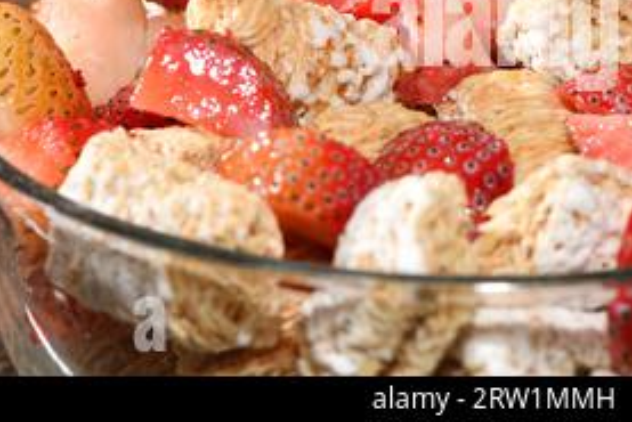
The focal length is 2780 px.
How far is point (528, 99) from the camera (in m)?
0.332
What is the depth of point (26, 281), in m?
0.306
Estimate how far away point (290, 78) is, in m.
0.338
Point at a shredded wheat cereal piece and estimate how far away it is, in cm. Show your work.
Position in the image: (158, 272)
Edges: (67, 176), (277, 325)
Size in the image = sqrt((277 - 67)**2 + (325 - 176)**2) = 257 px
Real size ~ 2.7 cm
Distance from the camera = focal length * real size / size in the image = 2780 * 2.7 / 257 = 29.2 cm
